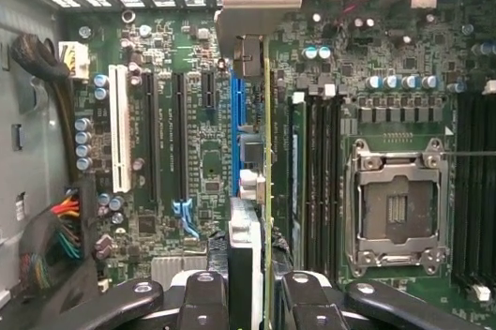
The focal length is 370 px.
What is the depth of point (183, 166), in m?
0.258
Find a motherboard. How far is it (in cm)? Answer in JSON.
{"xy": [392, 94], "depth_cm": 26.3}
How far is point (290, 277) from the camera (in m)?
0.110
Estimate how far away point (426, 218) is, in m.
0.269
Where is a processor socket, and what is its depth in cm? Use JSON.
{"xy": [396, 191], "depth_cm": 26.7}
